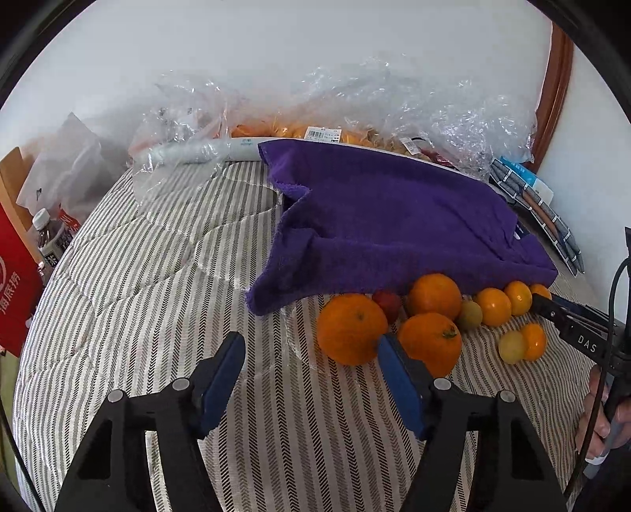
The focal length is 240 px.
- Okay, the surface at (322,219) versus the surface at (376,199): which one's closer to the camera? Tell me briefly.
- The surface at (322,219) is closer to the camera.
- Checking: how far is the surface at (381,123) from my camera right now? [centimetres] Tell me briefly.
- 36.7 centimetres or so.
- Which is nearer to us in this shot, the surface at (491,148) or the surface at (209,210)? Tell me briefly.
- The surface at (209,210) is the nearer one.
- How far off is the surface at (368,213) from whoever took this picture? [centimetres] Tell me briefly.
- The depth is 23.9 centimetres.
